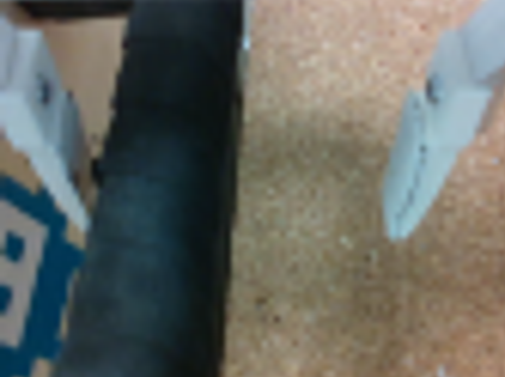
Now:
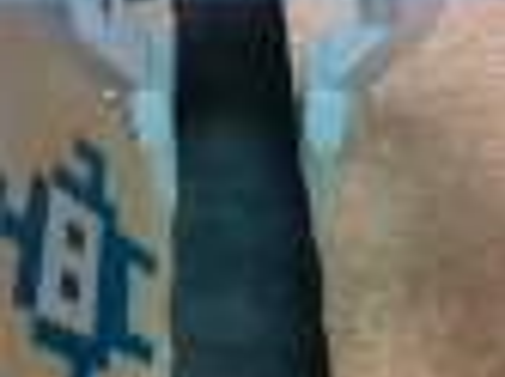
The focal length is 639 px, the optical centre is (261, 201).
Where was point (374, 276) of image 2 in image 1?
out of view
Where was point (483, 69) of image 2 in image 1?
out of view
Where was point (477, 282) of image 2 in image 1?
out of view
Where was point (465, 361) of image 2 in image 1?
out of view
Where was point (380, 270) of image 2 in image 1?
out of view
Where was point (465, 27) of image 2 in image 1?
out of view
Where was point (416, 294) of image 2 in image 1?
out of view
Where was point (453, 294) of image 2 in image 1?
out of view
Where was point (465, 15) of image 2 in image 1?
out of view
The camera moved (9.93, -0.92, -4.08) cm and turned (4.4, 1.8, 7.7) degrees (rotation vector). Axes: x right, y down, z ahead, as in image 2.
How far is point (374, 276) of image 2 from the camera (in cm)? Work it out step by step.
In image 1: out of view, so can't triangulate
Depth by eye ≈ 28.1 cm
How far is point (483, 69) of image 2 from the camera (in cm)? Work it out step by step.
In image 1: out of view, so can't triangulate
Depth by eye ≈ 30.7 cm
